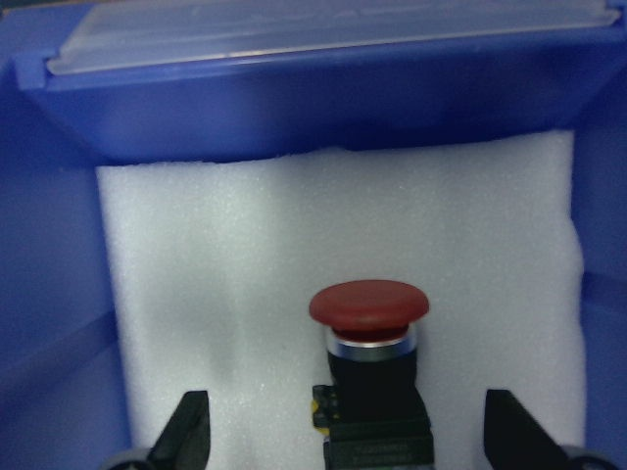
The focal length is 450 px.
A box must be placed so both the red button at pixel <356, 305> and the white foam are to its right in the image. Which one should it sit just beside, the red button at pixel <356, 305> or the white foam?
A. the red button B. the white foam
B

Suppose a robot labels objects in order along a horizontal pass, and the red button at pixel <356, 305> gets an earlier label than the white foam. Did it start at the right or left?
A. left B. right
B

